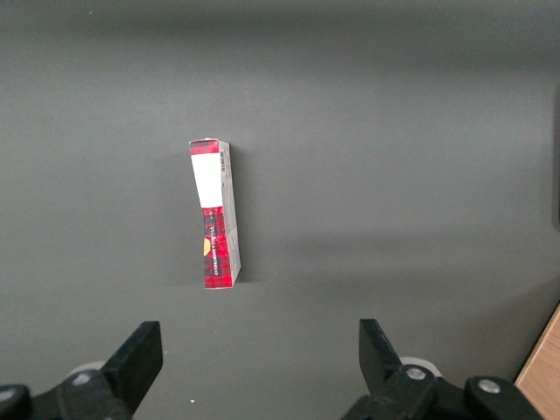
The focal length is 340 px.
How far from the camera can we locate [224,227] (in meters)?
0.49

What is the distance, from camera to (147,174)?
0.53m

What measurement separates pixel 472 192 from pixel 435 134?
0.368ft

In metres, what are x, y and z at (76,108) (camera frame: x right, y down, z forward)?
(-0.311, -0.160, 0.510)

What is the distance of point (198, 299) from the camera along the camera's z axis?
56.5 centimetres

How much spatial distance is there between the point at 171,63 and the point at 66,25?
0.518ft

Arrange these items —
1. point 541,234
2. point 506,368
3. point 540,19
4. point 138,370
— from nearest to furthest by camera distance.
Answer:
point 138,370, point 540,19, point 541,234, point 506,368

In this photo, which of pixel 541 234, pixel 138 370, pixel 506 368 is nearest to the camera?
pixel 138 370

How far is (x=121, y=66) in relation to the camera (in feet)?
1.64

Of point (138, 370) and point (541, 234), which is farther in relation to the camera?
point (541, 234)

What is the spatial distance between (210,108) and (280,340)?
396 millimetres

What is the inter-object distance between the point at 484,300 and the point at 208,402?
509mm

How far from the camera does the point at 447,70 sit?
500 mm

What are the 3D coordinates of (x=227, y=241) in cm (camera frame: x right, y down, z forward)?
(-7.9, 4.0, 49.6)

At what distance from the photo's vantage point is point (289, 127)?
20.26 inches

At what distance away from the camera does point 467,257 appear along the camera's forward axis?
0.55 meters

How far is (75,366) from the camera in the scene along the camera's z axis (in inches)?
24.23

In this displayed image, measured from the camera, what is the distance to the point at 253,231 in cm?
54.4

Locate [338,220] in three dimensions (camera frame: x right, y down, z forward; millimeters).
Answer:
(89, 9, 541)

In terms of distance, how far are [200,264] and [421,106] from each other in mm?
432

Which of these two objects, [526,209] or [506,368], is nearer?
[526,209]

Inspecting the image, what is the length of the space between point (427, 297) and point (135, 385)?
54.1 centimetres

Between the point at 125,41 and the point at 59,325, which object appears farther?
the point at 59,325
